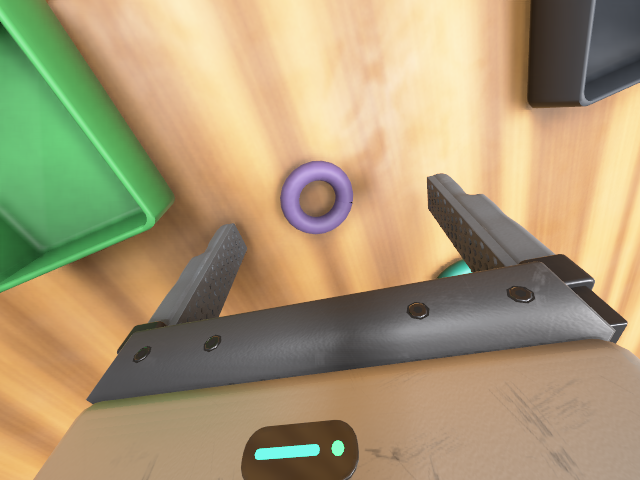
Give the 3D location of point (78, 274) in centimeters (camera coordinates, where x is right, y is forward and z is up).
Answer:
(-14.4, 15.5, -2.1)

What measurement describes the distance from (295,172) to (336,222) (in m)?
0.042

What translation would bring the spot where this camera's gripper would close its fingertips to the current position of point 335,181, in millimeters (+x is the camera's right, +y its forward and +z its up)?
(4, 7, 22)

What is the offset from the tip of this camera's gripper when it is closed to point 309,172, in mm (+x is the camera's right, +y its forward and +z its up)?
(-11, 1, 25)

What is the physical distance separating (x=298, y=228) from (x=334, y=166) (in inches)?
1.75

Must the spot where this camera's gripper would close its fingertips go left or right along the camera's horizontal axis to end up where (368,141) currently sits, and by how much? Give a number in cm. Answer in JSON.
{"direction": "right", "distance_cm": 2.6}

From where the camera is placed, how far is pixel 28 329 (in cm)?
16.1

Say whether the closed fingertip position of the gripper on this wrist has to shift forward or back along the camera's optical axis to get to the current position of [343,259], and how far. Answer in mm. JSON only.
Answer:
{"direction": "forward", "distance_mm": 46}

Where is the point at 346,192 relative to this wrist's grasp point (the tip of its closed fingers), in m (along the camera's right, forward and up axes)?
(0.012, 0.012, 0.016)

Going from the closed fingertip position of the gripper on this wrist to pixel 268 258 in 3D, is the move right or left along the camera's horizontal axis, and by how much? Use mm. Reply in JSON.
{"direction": "left", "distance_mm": 41}

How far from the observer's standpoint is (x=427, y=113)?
6.60 inches

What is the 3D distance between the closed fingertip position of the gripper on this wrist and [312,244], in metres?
0.039

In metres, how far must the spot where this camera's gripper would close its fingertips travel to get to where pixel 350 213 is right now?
0.036

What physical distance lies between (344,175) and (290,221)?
0.044 metres

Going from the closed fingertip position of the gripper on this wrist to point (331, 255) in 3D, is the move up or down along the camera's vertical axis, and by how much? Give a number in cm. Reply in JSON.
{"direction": "down", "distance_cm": 2.6}

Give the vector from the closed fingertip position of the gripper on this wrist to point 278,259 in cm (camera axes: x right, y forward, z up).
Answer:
(-3.4, 3.2, -2.8)

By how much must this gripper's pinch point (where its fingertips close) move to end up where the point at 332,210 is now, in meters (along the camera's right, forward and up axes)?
(0.003, 0.019, 0.005)

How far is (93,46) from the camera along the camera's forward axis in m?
0.117

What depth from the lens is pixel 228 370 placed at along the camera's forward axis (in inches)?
2.28

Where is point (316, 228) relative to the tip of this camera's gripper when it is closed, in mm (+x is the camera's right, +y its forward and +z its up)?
(-7, 17, -7)
